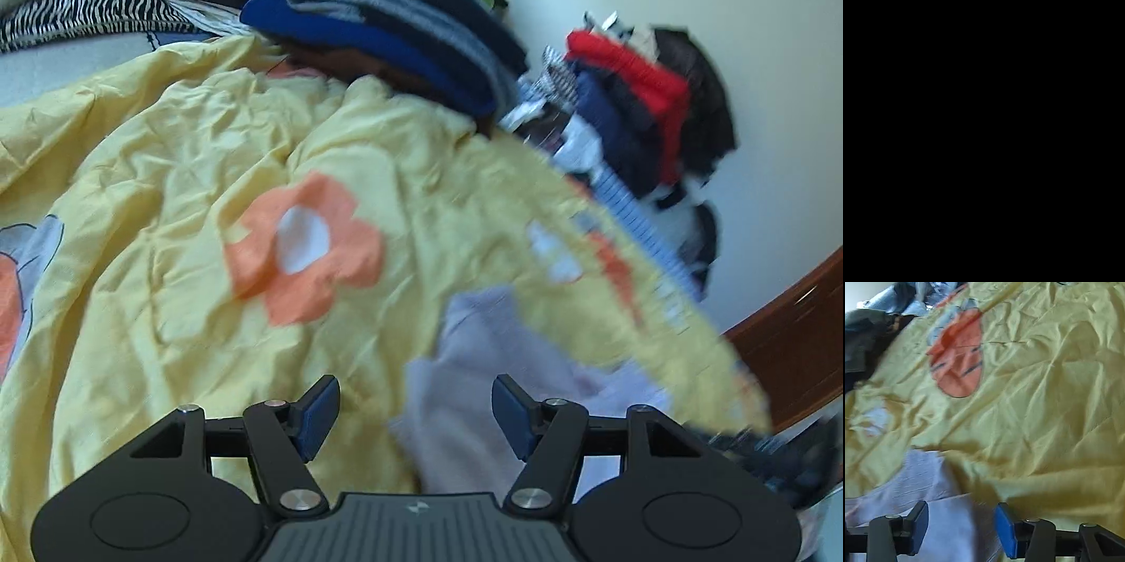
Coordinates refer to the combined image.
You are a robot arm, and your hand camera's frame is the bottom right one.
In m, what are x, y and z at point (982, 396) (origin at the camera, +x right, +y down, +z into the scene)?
(-0.002, -0.021, 0.217)

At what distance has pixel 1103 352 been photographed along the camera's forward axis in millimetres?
167

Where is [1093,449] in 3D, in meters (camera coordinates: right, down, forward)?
(0.062, 0.014, 0.139)

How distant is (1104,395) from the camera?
0.151m

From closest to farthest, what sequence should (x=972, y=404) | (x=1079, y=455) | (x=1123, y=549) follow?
(x=1123, y=549), (x=1079, y=455), (x=972, y=404)

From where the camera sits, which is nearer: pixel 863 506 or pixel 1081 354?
pixel 1081 354

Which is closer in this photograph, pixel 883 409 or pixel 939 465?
pixel 939 465

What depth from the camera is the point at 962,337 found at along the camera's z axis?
292 mm

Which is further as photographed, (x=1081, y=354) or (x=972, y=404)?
(x=972, y=404)

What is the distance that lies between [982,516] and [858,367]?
1.276ft

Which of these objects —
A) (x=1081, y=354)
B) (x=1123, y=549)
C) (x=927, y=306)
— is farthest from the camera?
(x=927, y=306)

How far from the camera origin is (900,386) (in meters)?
0.329

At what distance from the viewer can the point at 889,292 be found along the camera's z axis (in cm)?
84.0

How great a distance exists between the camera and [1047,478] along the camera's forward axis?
0.481 ft

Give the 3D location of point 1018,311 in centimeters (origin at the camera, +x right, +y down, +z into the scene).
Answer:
(3.7, -11.5, 25.3)

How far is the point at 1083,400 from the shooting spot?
159 millimetres

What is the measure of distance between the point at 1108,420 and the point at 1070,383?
0.134 ft

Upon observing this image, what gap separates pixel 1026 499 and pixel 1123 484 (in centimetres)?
5.8

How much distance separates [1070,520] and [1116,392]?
0.082m

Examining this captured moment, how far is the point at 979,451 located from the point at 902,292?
79.2 cm

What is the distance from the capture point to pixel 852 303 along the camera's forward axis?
1.573m

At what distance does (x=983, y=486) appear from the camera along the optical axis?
17.2 cm

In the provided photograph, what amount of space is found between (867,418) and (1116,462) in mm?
328
